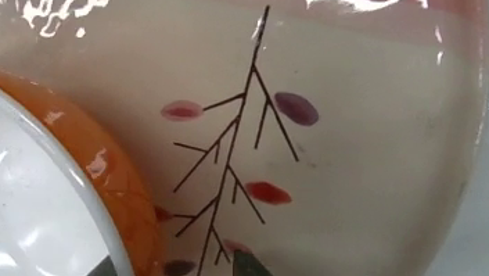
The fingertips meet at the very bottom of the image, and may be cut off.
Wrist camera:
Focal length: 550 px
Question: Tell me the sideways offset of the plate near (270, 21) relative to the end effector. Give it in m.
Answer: 0.023 to the right

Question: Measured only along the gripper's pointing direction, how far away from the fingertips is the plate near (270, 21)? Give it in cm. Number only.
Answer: 4.3

